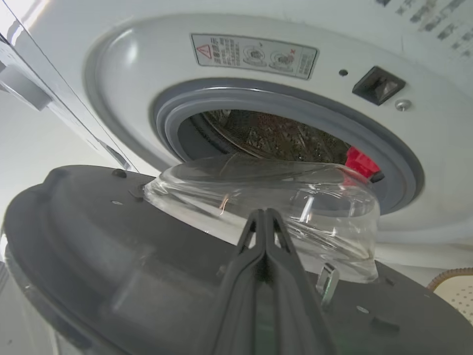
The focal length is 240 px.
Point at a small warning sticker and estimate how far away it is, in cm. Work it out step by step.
Pixel: (260, 54)
Opposite edges: (193, 46), (313, 63)
Apparent size = √((313 - 193)² + (63 - 46)²) = 121 px
Real size ≈ 7.1 cm
Distance from the camera = focal length × real size / apparent size = 240 × 7.1 / 121 = 14.1 cm
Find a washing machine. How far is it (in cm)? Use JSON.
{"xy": [425, 82], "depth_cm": 11.5}
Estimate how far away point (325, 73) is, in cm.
13.1
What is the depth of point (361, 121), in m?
0.16
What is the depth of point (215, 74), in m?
0.16
